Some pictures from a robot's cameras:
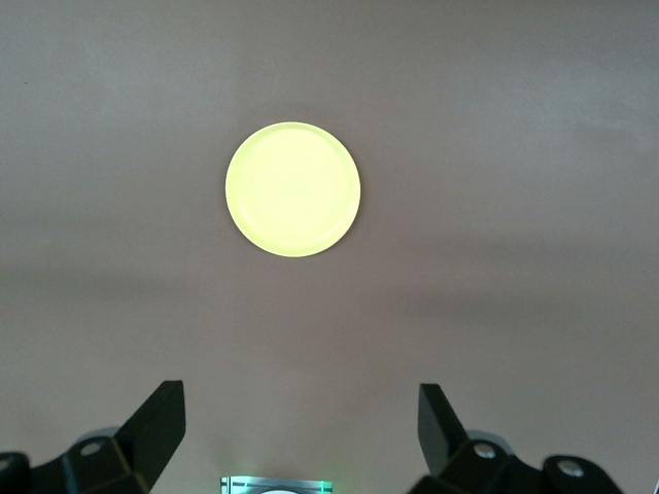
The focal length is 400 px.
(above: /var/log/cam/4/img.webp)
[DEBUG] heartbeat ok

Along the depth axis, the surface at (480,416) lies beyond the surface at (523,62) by 0.134 metres.
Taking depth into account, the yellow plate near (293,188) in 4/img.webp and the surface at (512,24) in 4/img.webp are 0.357 metres apart.
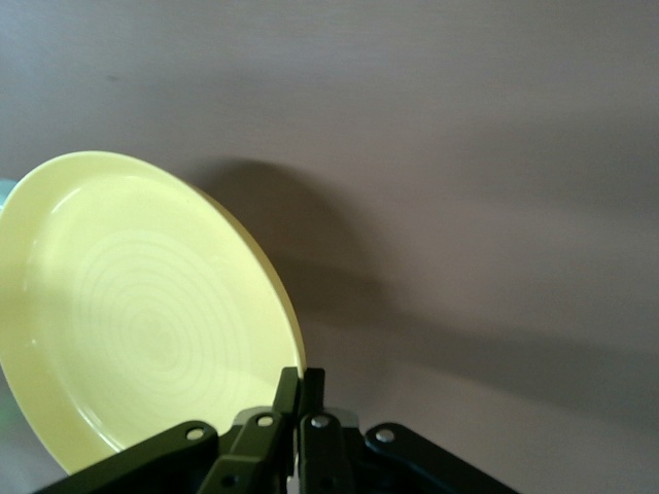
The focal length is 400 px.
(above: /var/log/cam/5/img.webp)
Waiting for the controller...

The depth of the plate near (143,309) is 0.196 metres.
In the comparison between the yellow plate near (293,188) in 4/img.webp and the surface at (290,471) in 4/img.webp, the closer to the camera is the yellow plate near (293,188) in 4/img.webp.
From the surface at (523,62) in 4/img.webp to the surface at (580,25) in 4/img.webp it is 0.081 metres.
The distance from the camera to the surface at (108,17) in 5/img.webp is 0.213 metres.
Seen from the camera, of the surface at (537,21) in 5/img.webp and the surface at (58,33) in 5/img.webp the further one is the surface at (58,33) in 5/img.webp.
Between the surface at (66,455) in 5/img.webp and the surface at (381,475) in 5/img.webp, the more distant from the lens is the surface at (66,455) in 5/img.webp.
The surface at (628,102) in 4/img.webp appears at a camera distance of 0.535 metres.
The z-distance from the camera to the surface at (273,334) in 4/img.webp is 0.619 metres.
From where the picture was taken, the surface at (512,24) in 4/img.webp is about 0.511 metres away.
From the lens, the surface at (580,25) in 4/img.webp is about 0.512 metres away.
